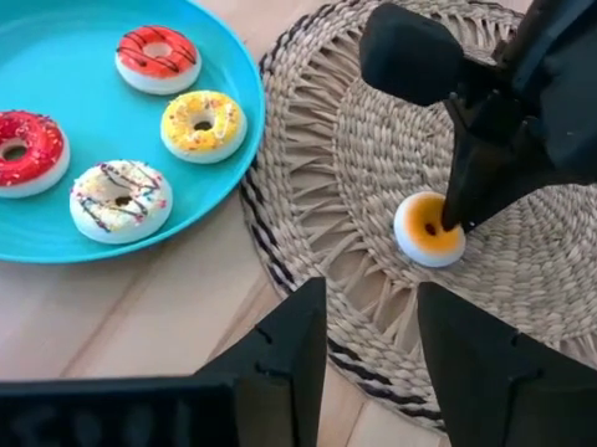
Operator: How far off is pixel (x=330, y=144) from whoever took this picture? Answer in millimeters. Reply in plain English.
Robot: Depth: 270mm.
Operator: How far is the orange donut at (x=429, y=232) from where the picture was taken? Answer in millimeters. Reply in plain English.
Robot: I'd say 232mm.
Operator: Is it the case that pixel (x=57, y=352) is closer to the camera than pixel (x=544, y=267)?
Robot: Yep
